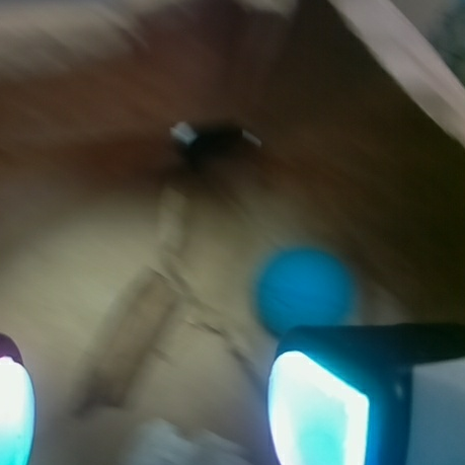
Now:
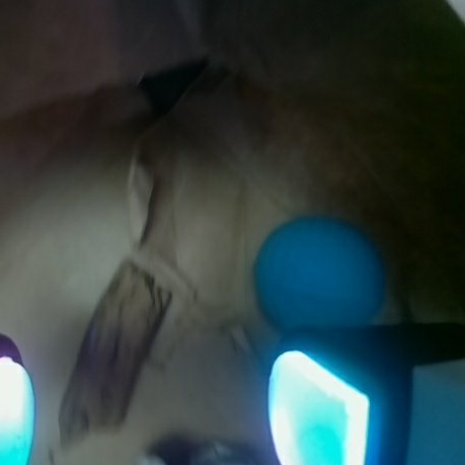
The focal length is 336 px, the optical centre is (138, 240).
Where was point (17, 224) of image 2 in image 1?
[66, 229]
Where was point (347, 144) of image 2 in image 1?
[323, 199]
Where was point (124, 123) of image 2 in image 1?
[159, 170]
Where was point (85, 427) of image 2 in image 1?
[93, 401]
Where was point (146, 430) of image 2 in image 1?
[146, 414]
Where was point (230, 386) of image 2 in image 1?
[222, 386]
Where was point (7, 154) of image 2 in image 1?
[71, 176]
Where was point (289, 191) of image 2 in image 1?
[279, 235]
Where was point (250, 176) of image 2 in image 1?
[250, 220]
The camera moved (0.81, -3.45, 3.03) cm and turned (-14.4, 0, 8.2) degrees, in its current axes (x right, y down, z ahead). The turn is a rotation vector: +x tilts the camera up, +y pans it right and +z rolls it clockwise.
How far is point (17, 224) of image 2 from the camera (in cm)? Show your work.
Same point in image 1: (66, 229)
Lens distortion: small
With the camera's turn undone = (66, 229) rotated by (14.4, 0, -8.2) degrees = (56, 153)
Parallax in y = 153 - 224 = -71 px
Pixels from centre = 153 - 240 = -87 px
Depth = (focal length * move down - pixels from centre * move ahead) / parallax = (336 * (-3.45) - (-87) * 3.03) / (-71) = (-1159.2 - (-263.61)) / (-71) = -895.59 / (-71) = 12.6 cm
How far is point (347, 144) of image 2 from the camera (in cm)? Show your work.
Same point in image 1: (323, 199)
Lens distortion: too large to triangulate
Depth by eye: about 10.8 cm
